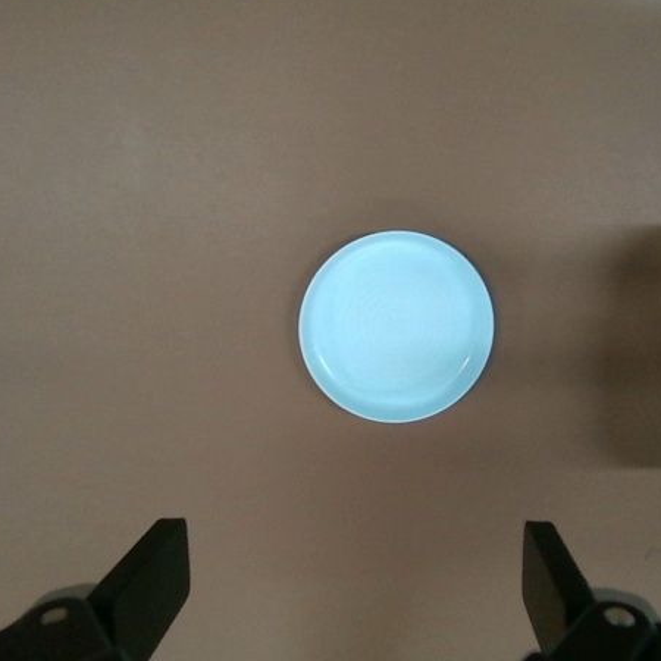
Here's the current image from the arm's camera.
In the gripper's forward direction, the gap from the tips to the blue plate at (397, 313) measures 15.7 inches.
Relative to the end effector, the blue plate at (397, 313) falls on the right.
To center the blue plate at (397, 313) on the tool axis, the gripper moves 0.6 inches to the right and 2.0 inches up.
